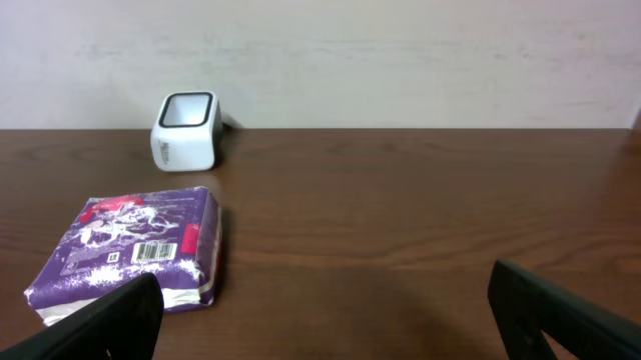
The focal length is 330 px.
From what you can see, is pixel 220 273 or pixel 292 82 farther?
pixel 292 82

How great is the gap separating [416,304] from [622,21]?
1.858 feet

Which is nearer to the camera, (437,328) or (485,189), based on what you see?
(437,328)

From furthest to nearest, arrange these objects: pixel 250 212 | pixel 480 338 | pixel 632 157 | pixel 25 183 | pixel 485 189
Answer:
pixel 632 157, pixel 25 183, pixel 485 189, pixel 250 212, pixel 480 338

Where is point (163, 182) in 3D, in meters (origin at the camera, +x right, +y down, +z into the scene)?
(-0.217, 0.005, 0.456)

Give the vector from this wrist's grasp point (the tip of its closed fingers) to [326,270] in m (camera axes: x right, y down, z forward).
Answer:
(0.008, 0.053, 0.217)

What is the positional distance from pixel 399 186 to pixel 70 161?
0.512 m

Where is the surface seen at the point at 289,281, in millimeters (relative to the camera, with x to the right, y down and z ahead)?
(-26, 96, 302)

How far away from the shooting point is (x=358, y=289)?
292 mm

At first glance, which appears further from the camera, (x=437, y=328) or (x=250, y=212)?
(x=250, y=212)

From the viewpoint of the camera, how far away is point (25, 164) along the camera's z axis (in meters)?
0.511

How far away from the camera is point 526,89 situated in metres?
0.558

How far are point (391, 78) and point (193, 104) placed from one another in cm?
32.8

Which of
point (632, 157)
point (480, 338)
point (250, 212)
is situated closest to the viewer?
point (480, 338)

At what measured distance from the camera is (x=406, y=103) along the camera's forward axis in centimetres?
58.0

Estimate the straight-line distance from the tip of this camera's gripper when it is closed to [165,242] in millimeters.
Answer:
211

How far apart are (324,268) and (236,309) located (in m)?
0.088

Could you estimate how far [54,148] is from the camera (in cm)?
55.9

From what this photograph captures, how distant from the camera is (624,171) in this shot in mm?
460

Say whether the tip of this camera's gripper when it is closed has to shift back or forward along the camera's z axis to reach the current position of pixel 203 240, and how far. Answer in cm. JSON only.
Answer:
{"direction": "forward", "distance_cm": 18.1}

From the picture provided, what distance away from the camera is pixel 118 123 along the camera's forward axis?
2.050 ft

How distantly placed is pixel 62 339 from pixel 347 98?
1.821ft

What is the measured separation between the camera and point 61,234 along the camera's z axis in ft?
1.198

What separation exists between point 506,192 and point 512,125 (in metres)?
0.236

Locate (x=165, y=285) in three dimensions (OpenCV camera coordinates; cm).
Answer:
(-11.5, 8.1, 24.5)

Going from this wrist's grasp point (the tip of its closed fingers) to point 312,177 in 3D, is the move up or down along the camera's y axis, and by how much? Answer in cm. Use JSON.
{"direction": "up", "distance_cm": 3.7}

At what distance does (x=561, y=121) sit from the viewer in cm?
58.6
